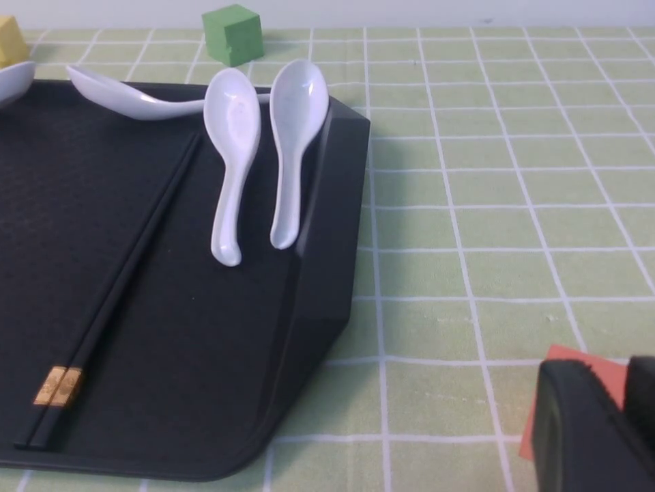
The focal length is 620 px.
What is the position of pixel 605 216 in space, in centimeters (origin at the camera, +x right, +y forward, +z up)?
(15.1, 33.4, 1.6)

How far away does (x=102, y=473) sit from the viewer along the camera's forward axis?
0.235 m

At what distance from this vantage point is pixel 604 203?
1.120 feet

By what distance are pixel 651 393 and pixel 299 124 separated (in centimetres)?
30.3

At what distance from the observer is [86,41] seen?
50.0cm

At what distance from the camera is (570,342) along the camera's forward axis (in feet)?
0.898

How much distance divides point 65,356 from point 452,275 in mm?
182

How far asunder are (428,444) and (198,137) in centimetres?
24.4

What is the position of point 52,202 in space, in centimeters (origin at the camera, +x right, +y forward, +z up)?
(-15.3, 35.0, 2.4)

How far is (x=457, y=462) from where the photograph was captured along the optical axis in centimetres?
23.4

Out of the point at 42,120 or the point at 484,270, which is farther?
the point at 42,120

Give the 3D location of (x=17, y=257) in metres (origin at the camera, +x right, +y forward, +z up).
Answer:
(-0.158, 0.320, -0.006)

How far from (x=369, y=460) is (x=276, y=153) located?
0.667ft

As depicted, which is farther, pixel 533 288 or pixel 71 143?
pixel 71 143

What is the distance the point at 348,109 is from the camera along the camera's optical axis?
0.377 m

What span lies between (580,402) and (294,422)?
16.6 centimetres

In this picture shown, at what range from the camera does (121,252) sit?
0.321 meters

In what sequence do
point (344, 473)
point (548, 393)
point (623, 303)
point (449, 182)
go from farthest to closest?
1. point (449, 182)
2. point (623, 303)
3. point (344, 473)
4. point (548, 393)

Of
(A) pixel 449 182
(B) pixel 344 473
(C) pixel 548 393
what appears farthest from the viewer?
(A) pixel 449 182

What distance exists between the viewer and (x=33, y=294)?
303 mm

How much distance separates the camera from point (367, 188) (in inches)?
14.14

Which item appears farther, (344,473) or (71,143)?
(71,143)

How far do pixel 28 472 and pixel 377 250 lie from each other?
18.3 centimetres
